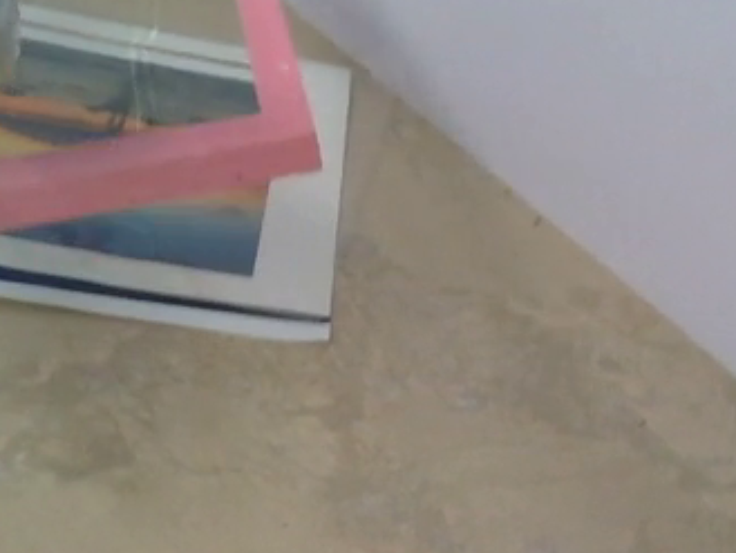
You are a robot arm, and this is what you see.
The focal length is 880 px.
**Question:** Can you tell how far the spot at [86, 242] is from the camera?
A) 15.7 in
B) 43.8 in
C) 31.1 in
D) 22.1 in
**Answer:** D

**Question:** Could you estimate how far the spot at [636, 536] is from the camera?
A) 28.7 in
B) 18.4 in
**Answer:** B

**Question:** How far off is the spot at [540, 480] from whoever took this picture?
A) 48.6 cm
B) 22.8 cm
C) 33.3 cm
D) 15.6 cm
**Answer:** A

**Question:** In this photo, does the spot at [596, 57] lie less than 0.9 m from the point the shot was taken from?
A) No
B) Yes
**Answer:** B

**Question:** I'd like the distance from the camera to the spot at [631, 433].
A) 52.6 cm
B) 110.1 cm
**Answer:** A

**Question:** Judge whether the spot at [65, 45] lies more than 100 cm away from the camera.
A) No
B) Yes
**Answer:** A

